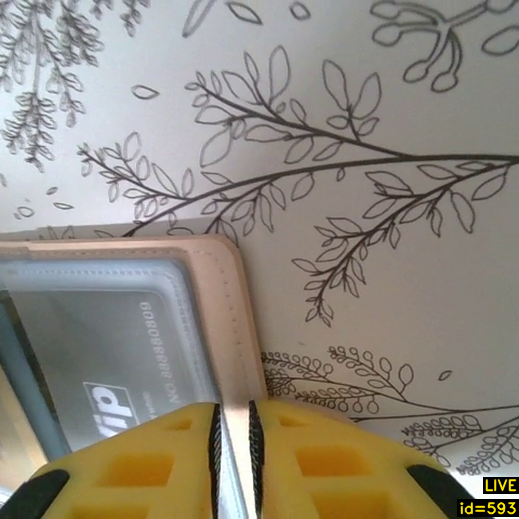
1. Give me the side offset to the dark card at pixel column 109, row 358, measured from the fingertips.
Left 3.2 centimetres.
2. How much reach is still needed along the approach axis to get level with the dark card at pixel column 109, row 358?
About 1.7 centimetres.
